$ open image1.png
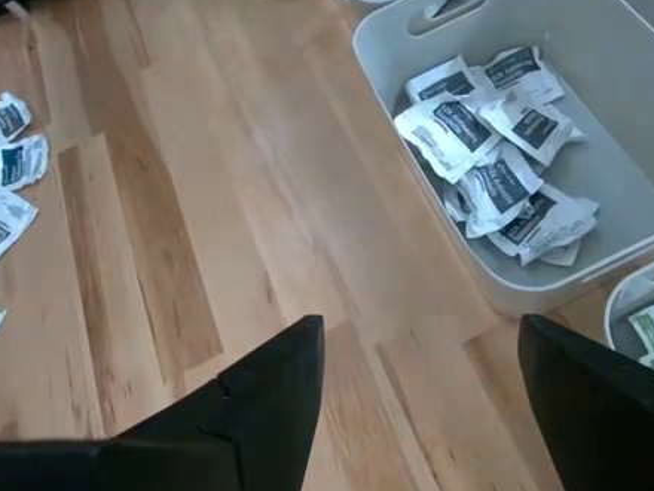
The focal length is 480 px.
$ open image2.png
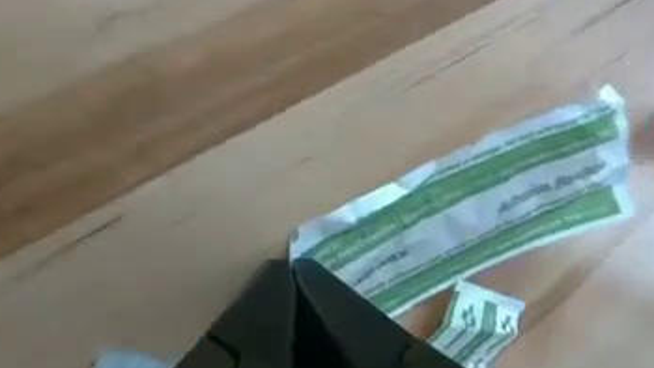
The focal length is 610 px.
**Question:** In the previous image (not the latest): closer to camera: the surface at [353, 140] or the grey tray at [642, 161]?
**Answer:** the grey tray at [642, 161]

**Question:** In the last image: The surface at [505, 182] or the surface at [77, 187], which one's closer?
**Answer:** the surface at [77, 187]

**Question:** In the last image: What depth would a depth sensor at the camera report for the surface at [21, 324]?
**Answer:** 0.076m

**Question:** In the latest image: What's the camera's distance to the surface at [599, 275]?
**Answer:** 0.188m

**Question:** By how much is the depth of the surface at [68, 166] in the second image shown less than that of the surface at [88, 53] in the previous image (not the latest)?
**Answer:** 0.401m

